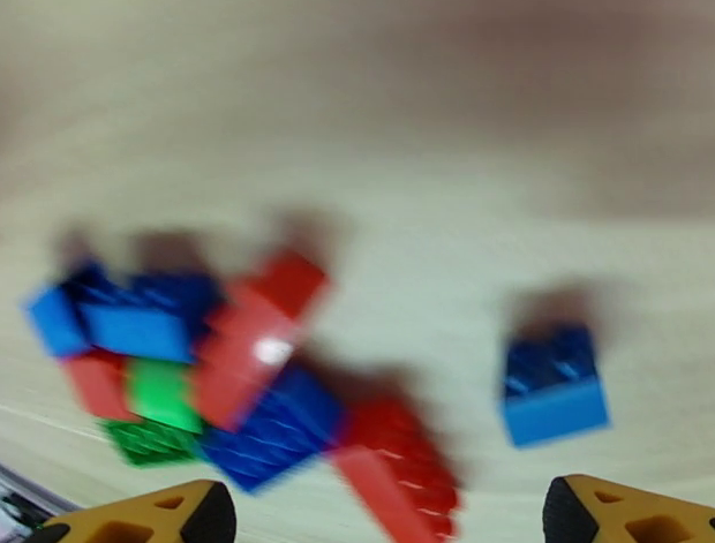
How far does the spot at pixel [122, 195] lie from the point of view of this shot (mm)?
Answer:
185 mm.
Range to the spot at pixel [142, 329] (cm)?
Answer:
About 16.4 cm from the camera.
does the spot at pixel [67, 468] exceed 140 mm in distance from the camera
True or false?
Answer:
True
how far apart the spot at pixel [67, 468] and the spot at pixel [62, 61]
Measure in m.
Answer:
Roughly 0.300 m in a straight line.
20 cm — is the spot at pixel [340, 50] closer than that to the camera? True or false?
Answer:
True
